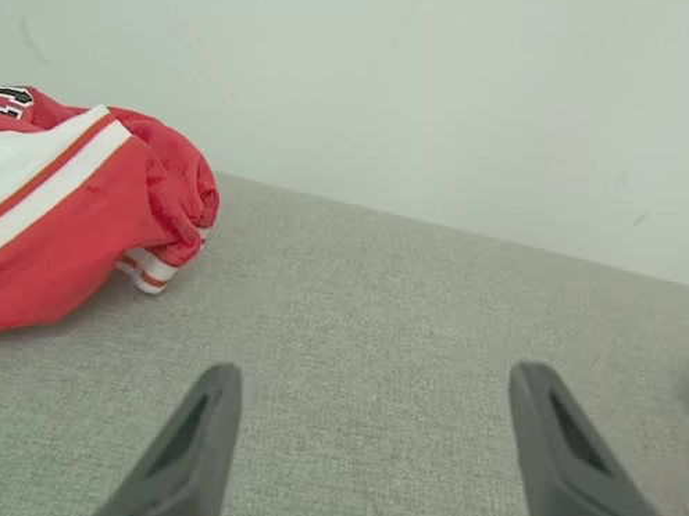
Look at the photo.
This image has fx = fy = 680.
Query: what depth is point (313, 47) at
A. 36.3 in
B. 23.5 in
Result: B.
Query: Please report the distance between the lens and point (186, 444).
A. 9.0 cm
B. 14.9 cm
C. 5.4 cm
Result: A.
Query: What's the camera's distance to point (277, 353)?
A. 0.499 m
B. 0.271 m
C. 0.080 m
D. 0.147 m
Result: B.
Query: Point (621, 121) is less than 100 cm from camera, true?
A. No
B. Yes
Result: B.
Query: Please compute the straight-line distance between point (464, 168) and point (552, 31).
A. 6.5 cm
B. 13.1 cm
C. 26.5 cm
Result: B.
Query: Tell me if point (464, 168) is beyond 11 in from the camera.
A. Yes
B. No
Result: A.
